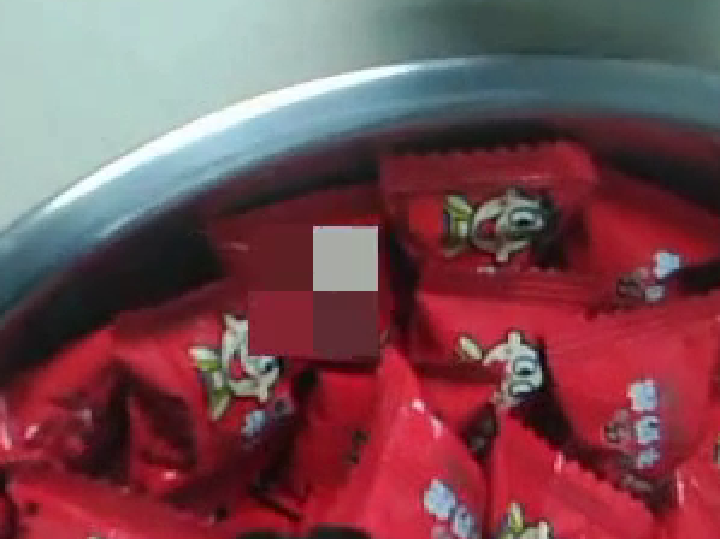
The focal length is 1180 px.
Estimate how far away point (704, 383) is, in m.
0.180
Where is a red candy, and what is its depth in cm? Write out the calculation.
Pixel: (492, 205)
Edges: (391, 216), (580, 200)
Size in the image = sqrt((580 - 391)^2 + (216 - 200)^2) = 190 px
True size ≈ 2.6 cm
Depth = focal length * true size / size in the image = 1180 * 2.6 / 190 = 16.1 cm
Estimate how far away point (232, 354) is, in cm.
15.4
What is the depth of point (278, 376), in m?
0.160
